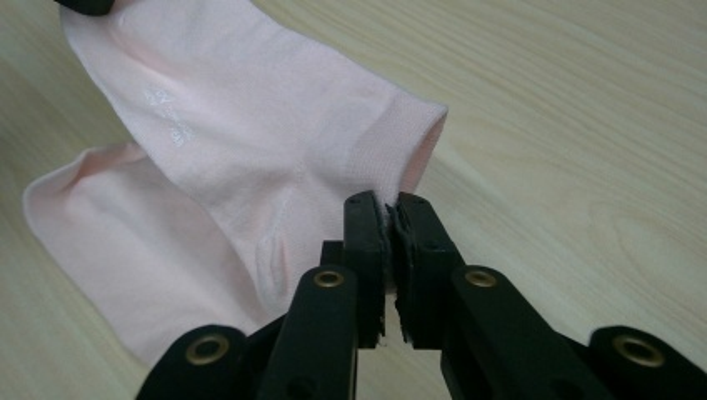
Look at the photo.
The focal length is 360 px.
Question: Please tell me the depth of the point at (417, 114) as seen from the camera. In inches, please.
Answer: Maybe 4.6 in.

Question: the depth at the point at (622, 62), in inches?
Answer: The depth is 8.8 in.

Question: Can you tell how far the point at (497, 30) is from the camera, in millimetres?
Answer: The depth is 235 mm.

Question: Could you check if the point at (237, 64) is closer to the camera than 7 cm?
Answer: Nope

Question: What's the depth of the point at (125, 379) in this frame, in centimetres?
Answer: Around 16.6 cm.

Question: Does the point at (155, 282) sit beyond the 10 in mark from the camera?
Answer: Nope

